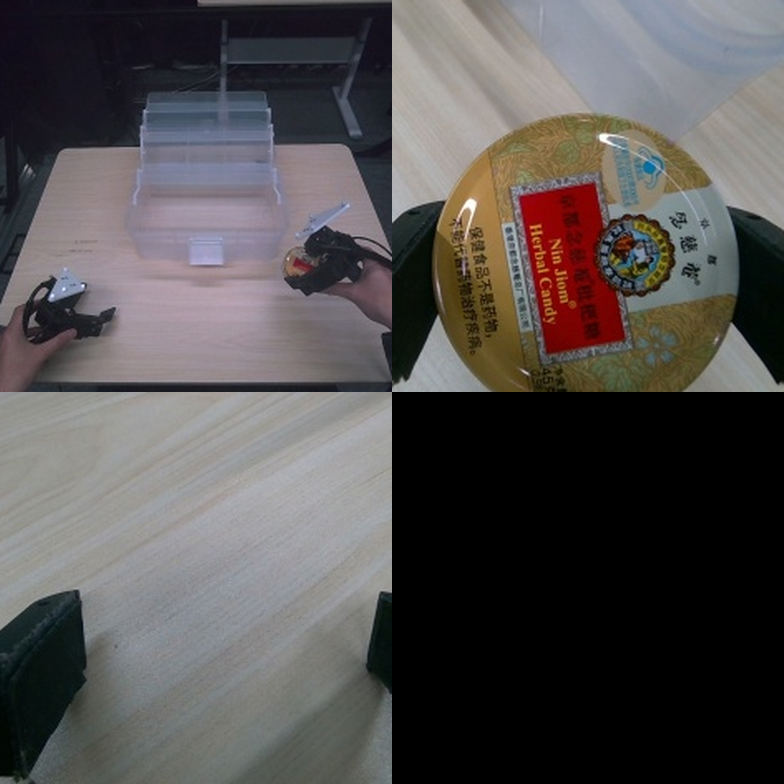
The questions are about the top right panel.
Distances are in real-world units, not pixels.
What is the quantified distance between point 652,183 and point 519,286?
3.3cm

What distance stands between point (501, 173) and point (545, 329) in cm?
3.1

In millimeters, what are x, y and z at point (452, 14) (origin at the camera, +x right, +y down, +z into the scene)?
(-83, -112, 212)

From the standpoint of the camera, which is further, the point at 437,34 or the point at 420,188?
the point at 437,34

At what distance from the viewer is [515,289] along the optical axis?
68mm

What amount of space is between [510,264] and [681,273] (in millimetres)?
33

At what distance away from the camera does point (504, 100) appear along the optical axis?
0.206 meters

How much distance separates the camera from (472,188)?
6.9cm

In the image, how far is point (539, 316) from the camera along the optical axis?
0.224 ft

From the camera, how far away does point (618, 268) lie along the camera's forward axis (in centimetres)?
7.1

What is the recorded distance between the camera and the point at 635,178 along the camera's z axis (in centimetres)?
7.2

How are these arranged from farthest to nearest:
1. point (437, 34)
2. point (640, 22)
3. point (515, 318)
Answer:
point (640, 22), point (437, 34), point (515, 318)

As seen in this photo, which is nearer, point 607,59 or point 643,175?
point 643,175

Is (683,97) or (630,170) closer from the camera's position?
(630,170)

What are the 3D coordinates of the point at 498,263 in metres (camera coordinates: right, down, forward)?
(-0.017, 0.013, 0.068)

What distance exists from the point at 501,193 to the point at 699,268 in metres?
0.041

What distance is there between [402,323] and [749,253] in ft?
0.229

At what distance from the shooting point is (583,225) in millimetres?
70

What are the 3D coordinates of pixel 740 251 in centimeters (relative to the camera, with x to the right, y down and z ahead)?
(3.2, 1.2, 8.2)

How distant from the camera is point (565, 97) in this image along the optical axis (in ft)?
0.700

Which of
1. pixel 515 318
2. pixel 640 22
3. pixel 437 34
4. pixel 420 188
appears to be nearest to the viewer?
pixel 515 318

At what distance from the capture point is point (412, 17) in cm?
20.7

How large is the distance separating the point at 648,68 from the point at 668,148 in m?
0.168
